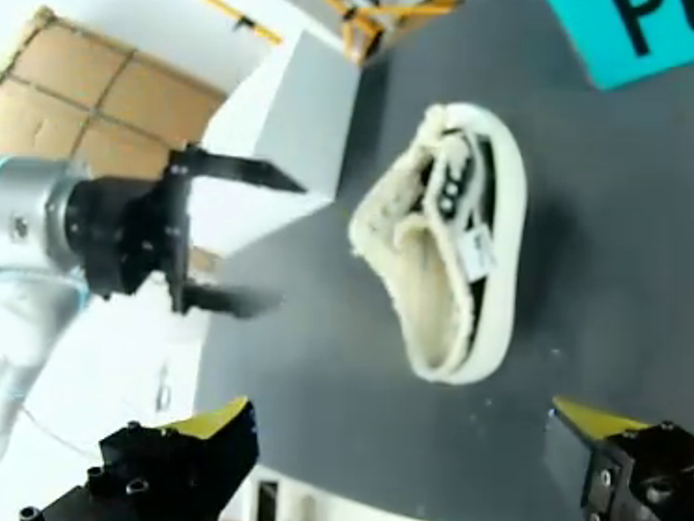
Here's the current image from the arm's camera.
Give me the range from the camera to the point at 508,226.
That's 0.279 m.
Which is the far one, the point at 607,319 or the point at 413,257?
The point at 413,257 is the farther one.
depth check: the point at 235,66 vs the point at 523,473, which is farther
The point at 235,66 sits farther back.
